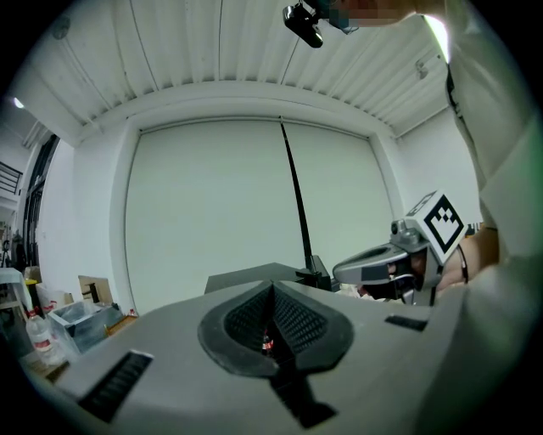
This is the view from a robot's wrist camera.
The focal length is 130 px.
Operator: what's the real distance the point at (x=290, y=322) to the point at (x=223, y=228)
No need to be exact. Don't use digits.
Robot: One hundred nine centimetres
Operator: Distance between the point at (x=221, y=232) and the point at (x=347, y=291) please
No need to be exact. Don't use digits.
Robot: One hundred fifty centimetres
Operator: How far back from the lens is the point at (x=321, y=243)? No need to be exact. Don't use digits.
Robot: One hundred thirty-one centimetres
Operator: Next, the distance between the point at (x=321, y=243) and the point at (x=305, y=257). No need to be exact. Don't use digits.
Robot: Twenty-three centimetres
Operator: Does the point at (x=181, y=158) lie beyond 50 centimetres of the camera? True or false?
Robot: True
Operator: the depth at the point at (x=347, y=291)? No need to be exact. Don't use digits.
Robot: One hundred twenty-two centimetres
